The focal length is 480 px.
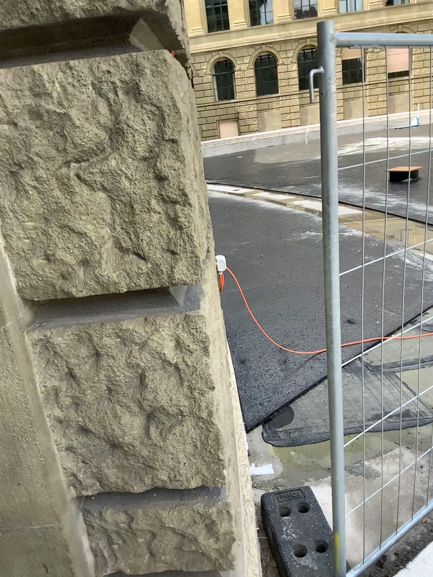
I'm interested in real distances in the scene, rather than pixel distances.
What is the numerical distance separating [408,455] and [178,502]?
184 cm

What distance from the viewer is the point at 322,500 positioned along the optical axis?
7.35 feet

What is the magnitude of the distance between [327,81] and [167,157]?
419mm

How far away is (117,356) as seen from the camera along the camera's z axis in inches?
41.4

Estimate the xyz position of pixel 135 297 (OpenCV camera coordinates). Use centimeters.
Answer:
(-19, 2, 110)

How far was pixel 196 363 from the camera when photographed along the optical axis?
1049 mm

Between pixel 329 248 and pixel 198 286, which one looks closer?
pixel 198 286

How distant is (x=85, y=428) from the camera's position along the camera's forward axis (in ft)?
3.67

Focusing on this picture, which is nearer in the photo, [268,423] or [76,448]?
[76,448]

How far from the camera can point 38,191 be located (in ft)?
3.05

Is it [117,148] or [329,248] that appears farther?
[329,248]

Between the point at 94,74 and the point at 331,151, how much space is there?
22.5 inches

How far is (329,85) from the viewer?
3.48 ft

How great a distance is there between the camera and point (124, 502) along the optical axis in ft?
3.93

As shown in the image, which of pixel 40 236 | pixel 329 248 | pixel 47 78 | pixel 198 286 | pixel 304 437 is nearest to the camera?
pixel 47 78

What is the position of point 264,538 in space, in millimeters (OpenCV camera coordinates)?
(198, 1076, 2049)

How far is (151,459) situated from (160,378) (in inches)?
8.7

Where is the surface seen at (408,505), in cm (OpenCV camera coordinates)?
(91, 104, 229)

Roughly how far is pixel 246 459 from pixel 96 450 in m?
1.15

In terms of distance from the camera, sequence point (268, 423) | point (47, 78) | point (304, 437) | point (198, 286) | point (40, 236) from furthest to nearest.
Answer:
point (268, 423) → point (304, 437) → point (198, 286) → point (40, 236) → point (47, 78)

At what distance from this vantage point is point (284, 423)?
116 inches

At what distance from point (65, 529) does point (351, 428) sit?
6.51ft

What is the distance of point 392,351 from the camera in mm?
3428
